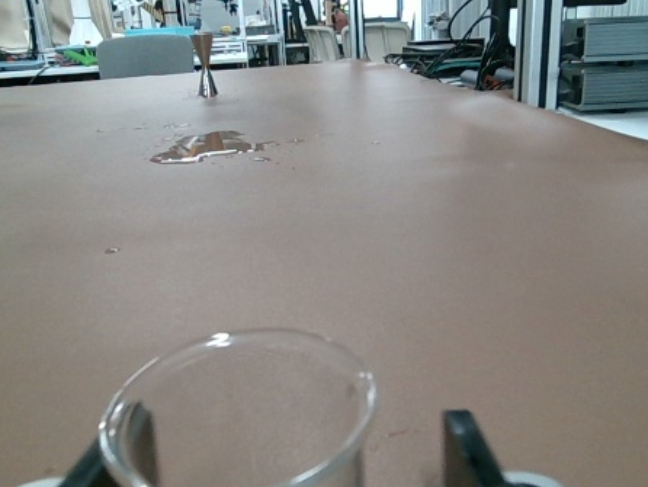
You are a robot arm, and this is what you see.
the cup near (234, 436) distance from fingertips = 28 millimetres
